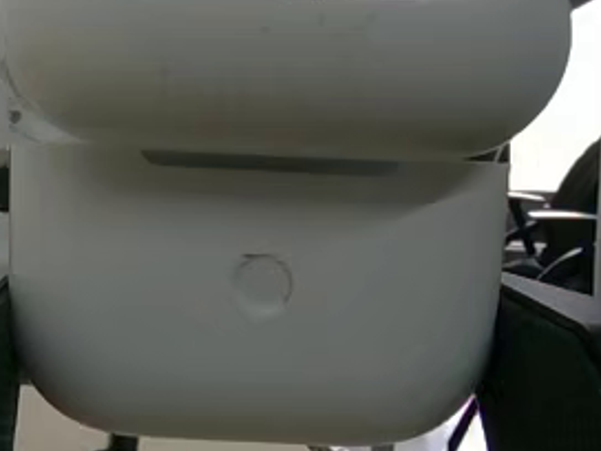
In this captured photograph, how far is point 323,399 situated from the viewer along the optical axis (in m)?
0.09

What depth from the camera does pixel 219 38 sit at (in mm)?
73

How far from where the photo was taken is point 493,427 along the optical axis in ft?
0.32

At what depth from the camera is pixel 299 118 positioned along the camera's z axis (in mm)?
77

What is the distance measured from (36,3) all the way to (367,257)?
39mm

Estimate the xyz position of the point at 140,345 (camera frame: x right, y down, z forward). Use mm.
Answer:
(-16, 12, 86)

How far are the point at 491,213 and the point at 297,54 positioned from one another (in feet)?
0.09

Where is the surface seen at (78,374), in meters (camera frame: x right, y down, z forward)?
(-0.023, 0.015, 0.087)

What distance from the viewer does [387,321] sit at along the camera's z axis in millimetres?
88

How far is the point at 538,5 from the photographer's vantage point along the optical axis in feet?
0.25

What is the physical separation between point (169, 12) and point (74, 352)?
36 millimetres

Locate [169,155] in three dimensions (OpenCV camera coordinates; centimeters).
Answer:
(-1.3, -0.7, 8.4)

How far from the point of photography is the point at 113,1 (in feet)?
0.23

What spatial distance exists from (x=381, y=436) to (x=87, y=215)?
0.123ft

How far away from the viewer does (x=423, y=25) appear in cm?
7.4

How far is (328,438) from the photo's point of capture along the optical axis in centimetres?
9.1

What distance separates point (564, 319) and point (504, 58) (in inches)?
1.00

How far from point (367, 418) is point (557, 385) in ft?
0.06
